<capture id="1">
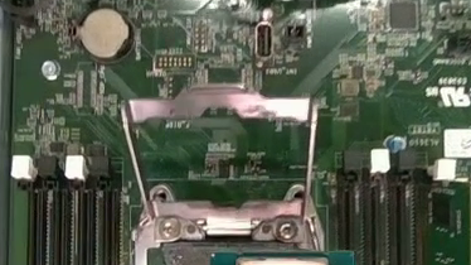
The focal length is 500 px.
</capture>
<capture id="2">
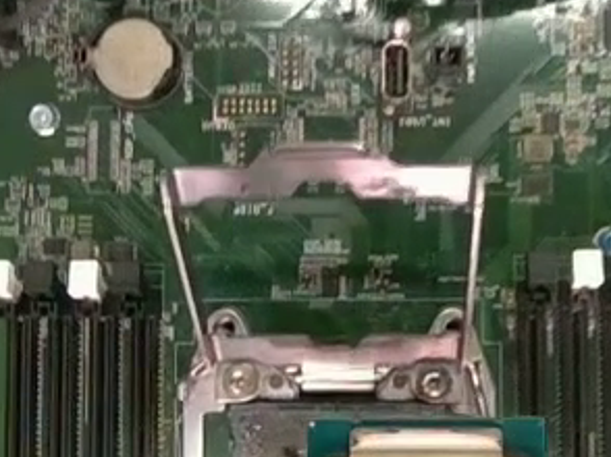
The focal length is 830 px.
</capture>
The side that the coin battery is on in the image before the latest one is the left.
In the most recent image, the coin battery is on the left.
